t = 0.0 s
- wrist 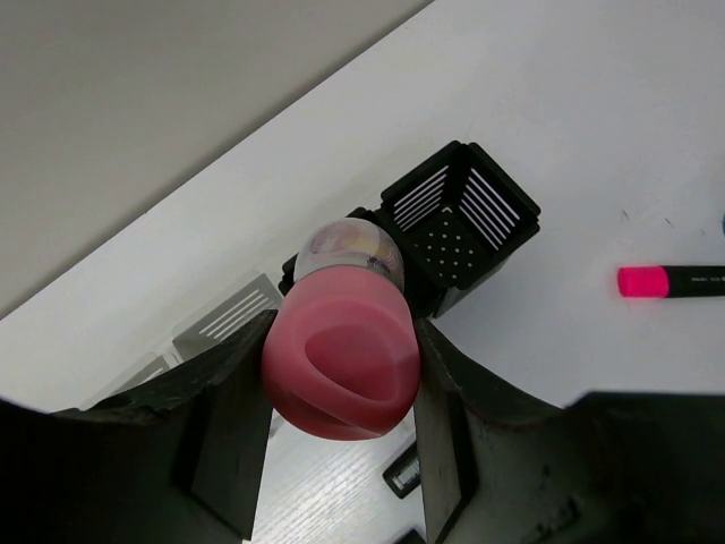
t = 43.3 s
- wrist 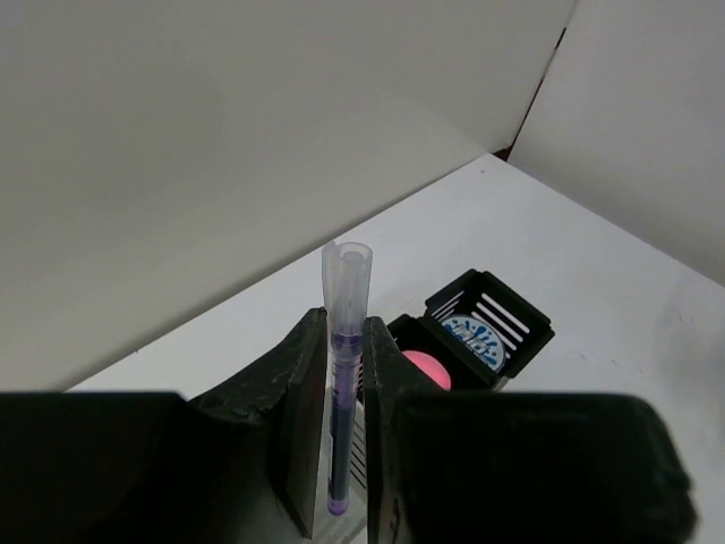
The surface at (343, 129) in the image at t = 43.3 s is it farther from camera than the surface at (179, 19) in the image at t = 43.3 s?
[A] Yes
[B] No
[A]
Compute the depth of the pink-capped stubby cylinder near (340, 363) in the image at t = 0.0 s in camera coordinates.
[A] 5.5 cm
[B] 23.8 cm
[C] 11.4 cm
[C]
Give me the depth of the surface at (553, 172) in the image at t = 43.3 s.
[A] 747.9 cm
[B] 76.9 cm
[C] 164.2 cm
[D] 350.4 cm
[B]
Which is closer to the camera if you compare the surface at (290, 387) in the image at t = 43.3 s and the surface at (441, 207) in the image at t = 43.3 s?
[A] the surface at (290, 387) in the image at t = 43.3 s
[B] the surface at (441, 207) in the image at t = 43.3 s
[A]
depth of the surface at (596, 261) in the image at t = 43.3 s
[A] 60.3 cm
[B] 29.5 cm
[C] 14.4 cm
[A]
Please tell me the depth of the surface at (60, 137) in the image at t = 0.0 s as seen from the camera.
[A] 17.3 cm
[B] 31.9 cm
[B]
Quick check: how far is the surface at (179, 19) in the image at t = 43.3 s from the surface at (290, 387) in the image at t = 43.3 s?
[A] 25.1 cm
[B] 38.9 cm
[A]
